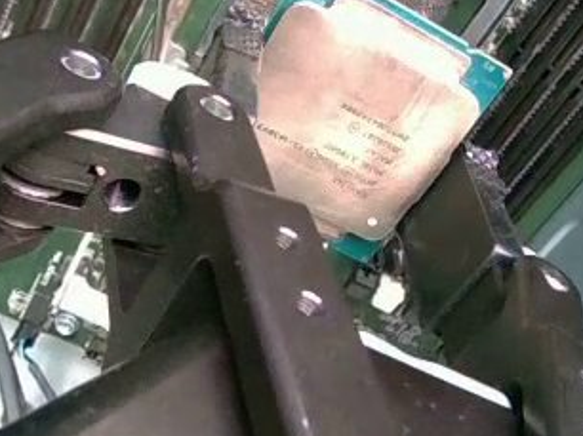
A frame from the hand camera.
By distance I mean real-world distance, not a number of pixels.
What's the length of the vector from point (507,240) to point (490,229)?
About 0.3 cm.
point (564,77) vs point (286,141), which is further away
I'd go with point (564,77).
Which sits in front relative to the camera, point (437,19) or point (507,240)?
The nearer one is point (507,240).
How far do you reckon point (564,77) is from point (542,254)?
Approximately 5.6 cm.
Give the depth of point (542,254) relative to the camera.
It's about 22.8 cm away.
